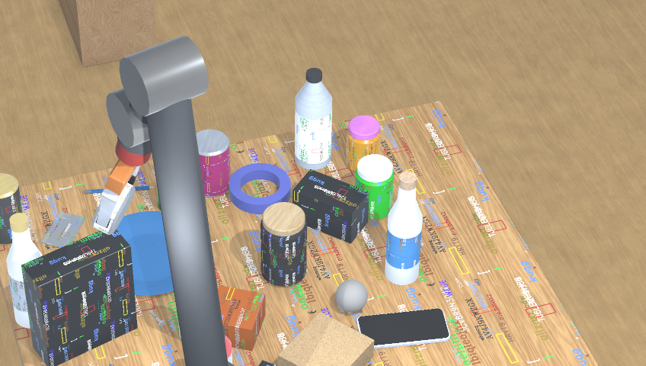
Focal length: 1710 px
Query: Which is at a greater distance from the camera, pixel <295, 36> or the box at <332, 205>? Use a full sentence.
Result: Given pixel <295, 36> and the box at <332, 205>, the farther one from the lens is pixel <295, 36>.
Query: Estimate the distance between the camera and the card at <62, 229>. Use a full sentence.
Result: From where the picture was taken, the card at <62, 229> is about 3.13 meters away.
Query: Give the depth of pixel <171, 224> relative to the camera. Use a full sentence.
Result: Pixel <171, 224> has a depth from the camera of 2.37 meters.
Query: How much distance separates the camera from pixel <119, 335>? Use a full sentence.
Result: Looking through the camera, pixel <119, 335> is about 2.93 meters away.
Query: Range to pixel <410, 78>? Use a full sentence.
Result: From where the picture was taken, pixel <410, 78> is about 4.67 meters away.
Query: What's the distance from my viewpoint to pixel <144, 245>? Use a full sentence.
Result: Pixel <144, 245> lies at roughly 3.10 meters from the camera.
